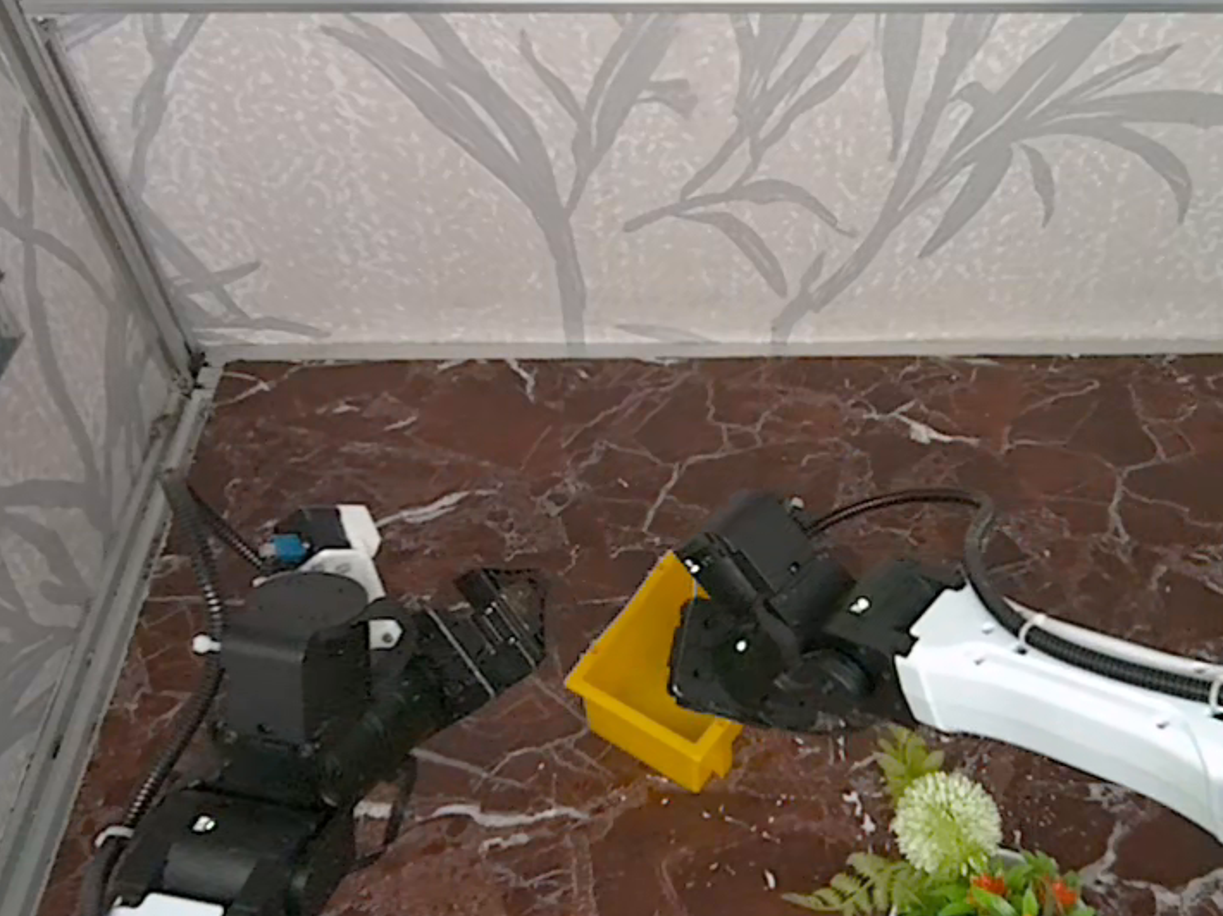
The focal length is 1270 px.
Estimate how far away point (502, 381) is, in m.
1.221
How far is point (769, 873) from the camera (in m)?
0.909
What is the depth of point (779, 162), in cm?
111.7
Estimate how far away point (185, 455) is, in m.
1.180
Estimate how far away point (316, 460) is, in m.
1.160
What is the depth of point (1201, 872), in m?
0.912
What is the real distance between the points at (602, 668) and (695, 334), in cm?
43.8
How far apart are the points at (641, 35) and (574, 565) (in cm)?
44.2
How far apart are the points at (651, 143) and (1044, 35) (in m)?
0.338
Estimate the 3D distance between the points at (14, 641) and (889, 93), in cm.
83.9
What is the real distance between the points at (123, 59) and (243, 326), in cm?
30.0
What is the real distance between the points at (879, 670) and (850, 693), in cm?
2.0
